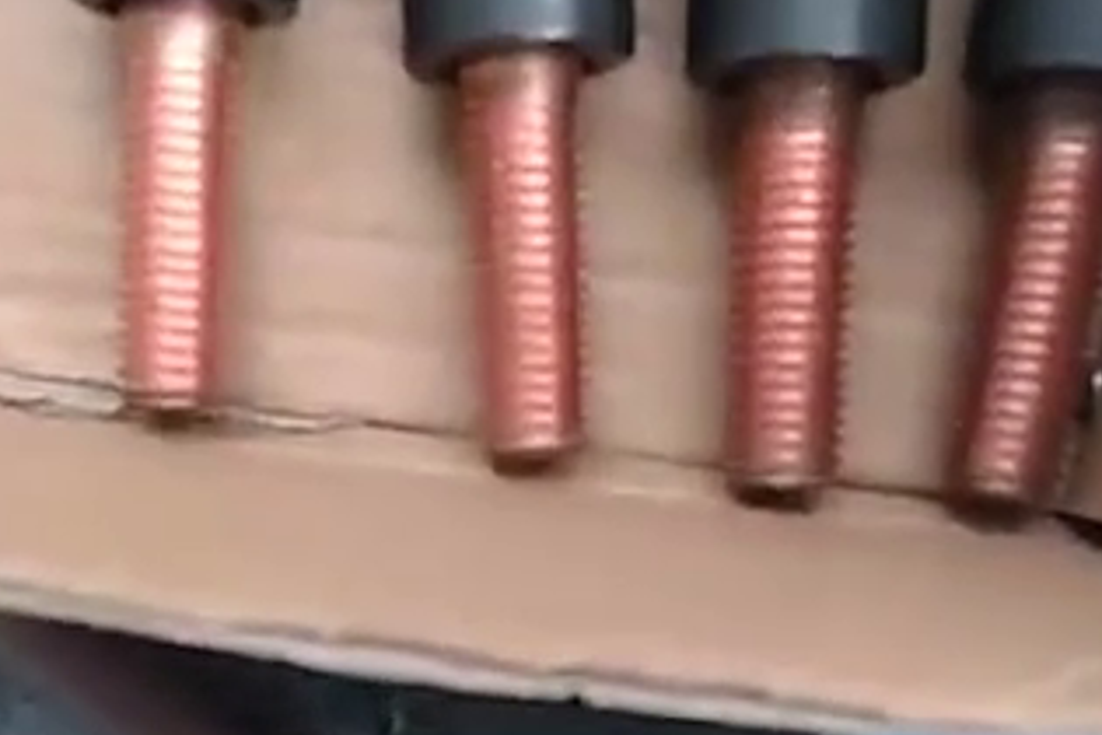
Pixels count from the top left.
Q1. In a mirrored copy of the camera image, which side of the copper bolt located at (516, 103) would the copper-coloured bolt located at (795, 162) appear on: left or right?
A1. left

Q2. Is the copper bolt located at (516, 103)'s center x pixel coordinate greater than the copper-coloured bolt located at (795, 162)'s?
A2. no

